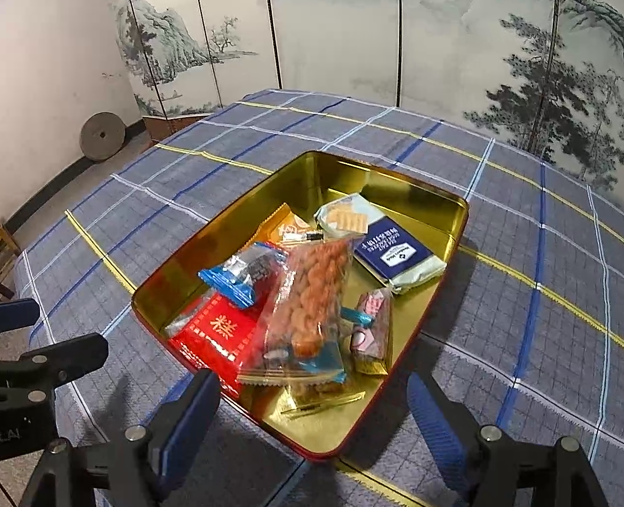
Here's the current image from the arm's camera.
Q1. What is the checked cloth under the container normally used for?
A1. Covering a table

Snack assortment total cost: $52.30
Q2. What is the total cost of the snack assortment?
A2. $52.30

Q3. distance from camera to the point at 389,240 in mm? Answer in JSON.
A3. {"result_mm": 249}

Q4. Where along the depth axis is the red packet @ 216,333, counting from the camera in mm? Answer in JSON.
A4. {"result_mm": 170}

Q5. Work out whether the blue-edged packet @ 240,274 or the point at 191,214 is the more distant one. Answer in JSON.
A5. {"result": "point at 191,214"}

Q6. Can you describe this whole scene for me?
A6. A gold-coloured open container holding assorted wrapped snacks sits on a table covered with a blue-grey checked cloth. Black gripper fingers reach in from the bottom and left edges of the photo. Behind the table are panels painted with trees and mountain scenery.

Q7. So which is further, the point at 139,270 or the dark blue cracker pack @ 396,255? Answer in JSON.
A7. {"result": "point at 139,270"}

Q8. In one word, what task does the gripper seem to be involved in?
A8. Grasping

